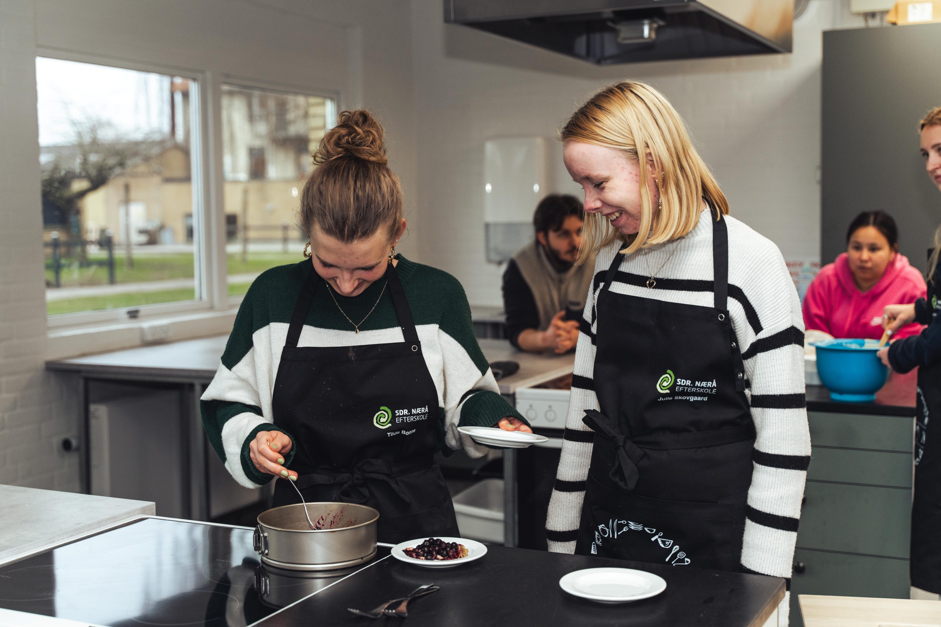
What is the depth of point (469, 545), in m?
1.360
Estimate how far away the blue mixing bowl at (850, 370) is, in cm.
257.2
